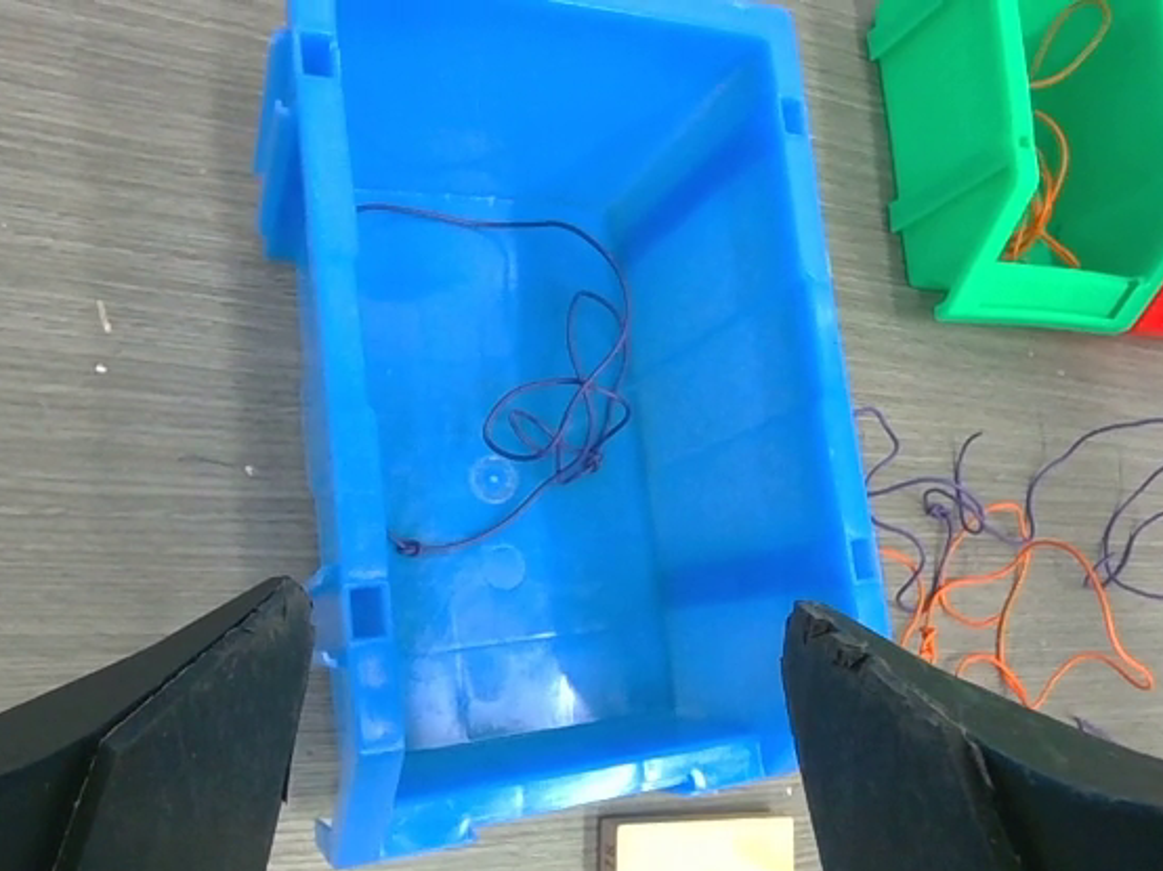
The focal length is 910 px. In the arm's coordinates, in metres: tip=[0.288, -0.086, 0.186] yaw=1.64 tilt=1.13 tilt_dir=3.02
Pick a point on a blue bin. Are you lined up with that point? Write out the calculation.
Blue bin: pixel (555, 655)
Going straight down, the gripper lands at: (357, 662)
Offset right in the picture ~ 0.072 m
Offset up in the picture ~ 0.004 m
Picture right, in the arm's axes = (cos(yaw), sin(yaw)) = (cos(1.64), sin(1.64)) = (-0.069, 0.998)
Picture up, in the arm's axes = (-sin(yaw), cos(yaw)) = (-0.998, -0.069)
Move = offset right * picture right + offset up * picture up = 0.072 * (-0.069, 0.998) + 0.004 * (-0.998, -0.069) = (-0.009, 0.072) m
New position = tip + move = (0.288, -0.086) + (-0.009, 0.072) = (0.279, -0.014) m
Length of the move = sqrt((-0.009)**2 + 0.072**2) = 0.073 m
Lined up (within 0.02 m)? 0.073 >= 0.02, so no
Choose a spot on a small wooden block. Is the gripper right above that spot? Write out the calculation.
Small wooden block: pixel (729, 851)
Going straight down, the gripper lands at: (357, 662)
Offset right in the picture ~ 0.138 m
Offset up in the picture ~ -0.067 m
Picture right, in the arm's axes = (cos(yaw), sin(yaw)) = (cos(1.64), sin(1.64)) = (-0.069, 0.998)
Picture up, in the arm's axes = (-sin(yaw), cos(yaw)) = (-0.998, -0.069)
Move = offset right * picture right + offset up * picture up = 0.138 * (-0.069, 0.998) + (-0.067) * (-0.998, -0.069) = (0.057, 0.142) m
New position = tip + move = (0.288, -0.086) + (0.057, 0.142) = (0.345, 0.056) m
Length of the move = sqrt(0.057**2 + 0.142**2) = 0.153 m
Lined up (within 0.02 m)? 0.153 >= 0.02, so no
